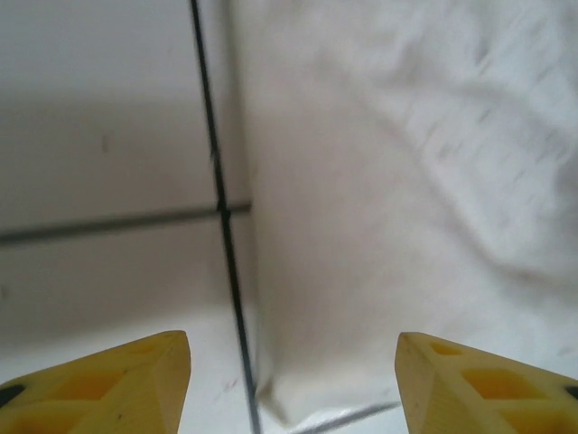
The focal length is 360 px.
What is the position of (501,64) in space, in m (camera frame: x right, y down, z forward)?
(0.125, -0.090, 0.206)

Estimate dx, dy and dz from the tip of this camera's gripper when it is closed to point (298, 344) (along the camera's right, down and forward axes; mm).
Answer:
(3, 19, 58)

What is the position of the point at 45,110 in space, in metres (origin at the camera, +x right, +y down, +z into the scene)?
(-0.090, -0.040, 0.132)

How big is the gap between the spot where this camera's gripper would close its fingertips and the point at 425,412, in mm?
34

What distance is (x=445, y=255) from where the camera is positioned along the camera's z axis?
7.10 inches

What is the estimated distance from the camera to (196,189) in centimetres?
14.6

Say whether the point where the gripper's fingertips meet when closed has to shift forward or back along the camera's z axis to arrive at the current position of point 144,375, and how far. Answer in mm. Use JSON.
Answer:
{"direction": "back", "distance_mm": 26}

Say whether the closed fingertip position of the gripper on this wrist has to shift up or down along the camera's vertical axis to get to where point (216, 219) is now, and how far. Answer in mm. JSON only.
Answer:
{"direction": "up", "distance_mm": 34}

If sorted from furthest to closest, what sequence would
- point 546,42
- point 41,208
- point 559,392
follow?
point 546,42 → point 41,208 → point 559,392

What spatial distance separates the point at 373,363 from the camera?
0.532 ft

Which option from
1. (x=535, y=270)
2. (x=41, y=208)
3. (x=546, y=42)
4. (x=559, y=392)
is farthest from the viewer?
(x=546, y=42)

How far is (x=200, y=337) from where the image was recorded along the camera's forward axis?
141 millimetres

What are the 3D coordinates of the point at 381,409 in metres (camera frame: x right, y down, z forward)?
(0.043, 0.087, 0.162)

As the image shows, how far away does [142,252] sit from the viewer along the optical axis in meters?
0.138

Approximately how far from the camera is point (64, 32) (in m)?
0.136

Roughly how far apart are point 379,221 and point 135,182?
109 millimetres

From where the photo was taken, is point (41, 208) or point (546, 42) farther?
point (546, 42)

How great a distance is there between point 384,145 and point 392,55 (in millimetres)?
48

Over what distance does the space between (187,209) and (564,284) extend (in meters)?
0.214

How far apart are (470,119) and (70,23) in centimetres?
19.4

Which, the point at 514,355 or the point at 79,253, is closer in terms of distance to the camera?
the point at 79,253

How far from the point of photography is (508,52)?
8.21 inches

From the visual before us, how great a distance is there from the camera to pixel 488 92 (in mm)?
201

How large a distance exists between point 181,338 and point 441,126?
16.7 centimetres

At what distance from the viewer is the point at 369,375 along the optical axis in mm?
161

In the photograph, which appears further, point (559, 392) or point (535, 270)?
point (535, 270)

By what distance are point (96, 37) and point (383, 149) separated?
0.133 metres
